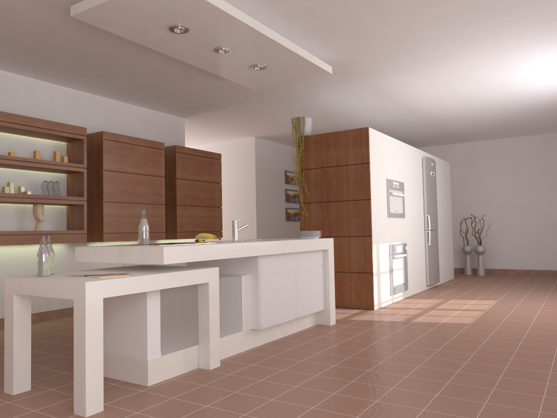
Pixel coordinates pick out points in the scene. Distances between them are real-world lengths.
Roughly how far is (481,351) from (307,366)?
1.27m

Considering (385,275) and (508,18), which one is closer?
(508,18)

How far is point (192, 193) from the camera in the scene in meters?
6.37

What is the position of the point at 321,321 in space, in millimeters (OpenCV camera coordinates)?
(395, 1040, 4466)

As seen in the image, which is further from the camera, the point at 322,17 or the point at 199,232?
the point at 199,232

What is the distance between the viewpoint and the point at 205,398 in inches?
100

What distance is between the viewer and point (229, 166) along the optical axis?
28.0ft

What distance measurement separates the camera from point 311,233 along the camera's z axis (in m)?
4.37

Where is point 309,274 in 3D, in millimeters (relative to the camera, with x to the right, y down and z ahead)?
(273, 567, 4207)

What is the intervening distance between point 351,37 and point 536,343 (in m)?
2.82

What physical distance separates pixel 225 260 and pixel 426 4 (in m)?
2.42

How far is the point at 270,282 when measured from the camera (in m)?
3.69

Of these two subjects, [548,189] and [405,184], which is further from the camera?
[548,189]

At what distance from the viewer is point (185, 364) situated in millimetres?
3023

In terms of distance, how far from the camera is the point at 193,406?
2425mm

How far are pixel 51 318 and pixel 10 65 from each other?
2544 mm

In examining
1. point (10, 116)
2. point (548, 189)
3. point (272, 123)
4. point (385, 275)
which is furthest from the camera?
point (548, 189)

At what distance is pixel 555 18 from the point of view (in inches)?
149

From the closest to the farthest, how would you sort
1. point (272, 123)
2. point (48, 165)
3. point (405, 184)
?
point (48, 165) < point (405, 184) < point (272, 123)

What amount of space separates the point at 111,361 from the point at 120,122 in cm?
367

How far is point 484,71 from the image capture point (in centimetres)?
505

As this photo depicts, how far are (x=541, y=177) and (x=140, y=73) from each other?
713 centimetres

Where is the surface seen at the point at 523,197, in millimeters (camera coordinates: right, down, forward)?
(4407, -201, 8695)
